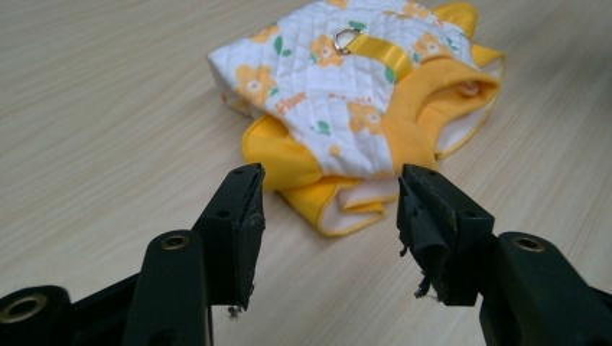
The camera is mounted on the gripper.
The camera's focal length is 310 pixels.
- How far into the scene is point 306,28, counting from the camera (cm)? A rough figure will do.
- The depth is 23 cm.
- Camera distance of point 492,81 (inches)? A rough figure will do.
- Its depth is about 8 in.
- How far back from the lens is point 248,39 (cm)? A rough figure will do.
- 21 cm or so.
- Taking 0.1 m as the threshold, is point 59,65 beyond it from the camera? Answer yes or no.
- Yes.
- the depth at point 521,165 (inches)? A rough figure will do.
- Maybe 8 in.
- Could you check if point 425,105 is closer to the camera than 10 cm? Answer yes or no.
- No.
